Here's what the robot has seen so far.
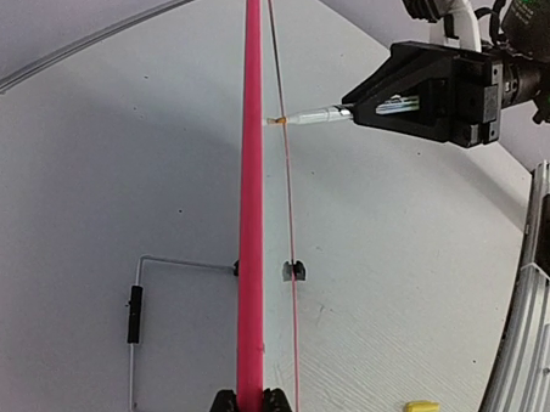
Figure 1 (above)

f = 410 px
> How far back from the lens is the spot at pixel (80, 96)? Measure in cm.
46.6
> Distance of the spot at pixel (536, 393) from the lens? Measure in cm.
46.2
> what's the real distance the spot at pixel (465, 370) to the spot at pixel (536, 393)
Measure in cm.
13.9
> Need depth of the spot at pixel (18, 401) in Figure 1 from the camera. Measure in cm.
28.1
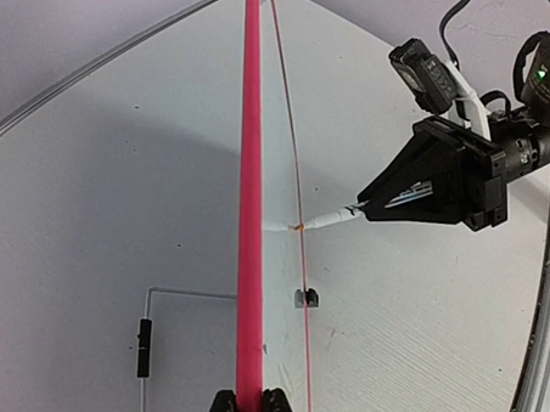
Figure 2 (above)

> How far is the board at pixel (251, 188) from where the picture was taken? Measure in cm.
10.9
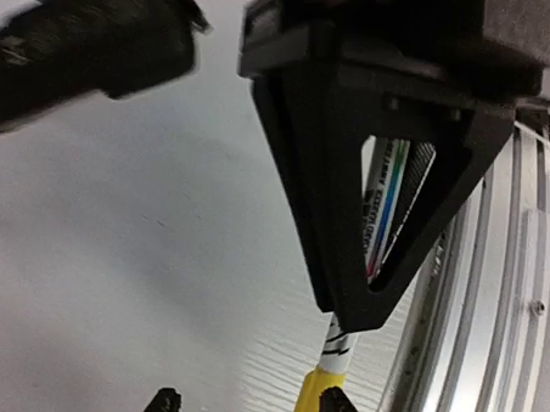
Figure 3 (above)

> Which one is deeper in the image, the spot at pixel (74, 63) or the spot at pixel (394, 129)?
spot at pixel (394, 129)
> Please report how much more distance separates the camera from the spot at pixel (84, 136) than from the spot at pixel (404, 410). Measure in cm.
3.4
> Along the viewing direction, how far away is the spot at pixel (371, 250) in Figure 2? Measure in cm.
47.8
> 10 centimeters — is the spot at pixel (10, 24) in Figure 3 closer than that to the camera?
Yes.
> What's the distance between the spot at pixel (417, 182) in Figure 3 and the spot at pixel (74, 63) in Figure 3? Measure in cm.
9.6
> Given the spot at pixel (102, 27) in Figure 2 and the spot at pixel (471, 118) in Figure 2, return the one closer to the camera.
spot at pixel (471, 118) in Figure 2
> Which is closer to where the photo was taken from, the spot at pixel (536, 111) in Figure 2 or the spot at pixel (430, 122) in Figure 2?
spot at pixel (536, 111) in Figure 2
